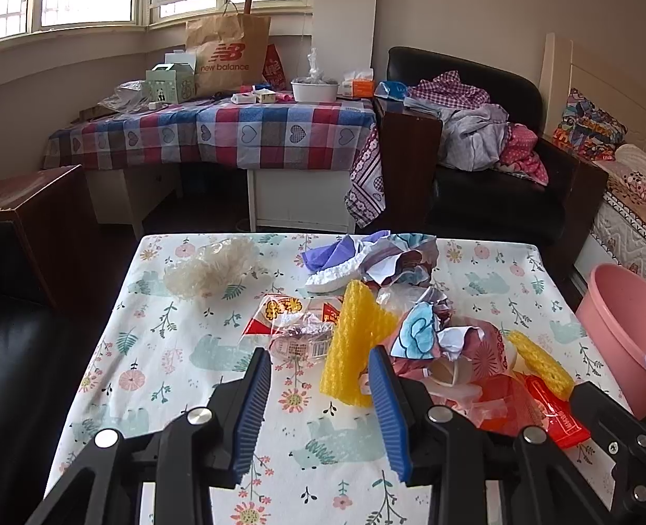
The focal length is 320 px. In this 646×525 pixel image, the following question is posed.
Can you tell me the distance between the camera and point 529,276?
35.3 centimetres

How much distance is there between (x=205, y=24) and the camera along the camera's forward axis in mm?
988

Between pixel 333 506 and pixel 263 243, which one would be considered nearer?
pixel 333 506

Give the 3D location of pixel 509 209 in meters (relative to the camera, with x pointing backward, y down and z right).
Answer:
(-0.946, -0.183, 0.631)

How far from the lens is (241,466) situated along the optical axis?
0.220 feet

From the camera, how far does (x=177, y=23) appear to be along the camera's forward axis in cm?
122.4

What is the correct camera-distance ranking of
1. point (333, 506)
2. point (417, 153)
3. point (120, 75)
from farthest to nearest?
point (120, 75) > point (417, 153) > point (333, 506)

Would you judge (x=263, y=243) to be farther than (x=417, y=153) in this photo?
No

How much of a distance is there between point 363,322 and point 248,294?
139mm

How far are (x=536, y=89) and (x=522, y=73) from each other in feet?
0.44

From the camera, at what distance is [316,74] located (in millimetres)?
1033

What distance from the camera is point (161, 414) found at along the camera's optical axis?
0.637 feet

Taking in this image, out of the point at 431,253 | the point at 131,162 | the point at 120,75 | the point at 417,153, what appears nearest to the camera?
the point at 431,253

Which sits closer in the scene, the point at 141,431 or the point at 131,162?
the point at 141,431

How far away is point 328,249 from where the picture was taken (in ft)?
1.09

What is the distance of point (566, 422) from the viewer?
0.547 feet

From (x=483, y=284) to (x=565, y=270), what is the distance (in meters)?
1.09

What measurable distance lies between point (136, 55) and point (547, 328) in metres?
2.02

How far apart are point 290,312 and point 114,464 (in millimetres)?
178

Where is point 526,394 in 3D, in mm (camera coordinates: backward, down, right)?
(-186, 95, 150)

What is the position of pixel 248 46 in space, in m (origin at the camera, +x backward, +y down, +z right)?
(-1.066, -0.878, -0.297)

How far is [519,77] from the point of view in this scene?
118.4cm

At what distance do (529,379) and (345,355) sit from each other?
6.10 inches
